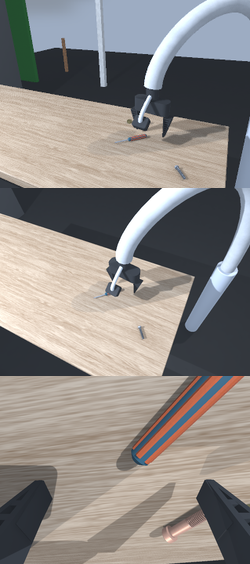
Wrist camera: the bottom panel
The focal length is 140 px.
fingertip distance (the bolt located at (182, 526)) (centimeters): 7.8
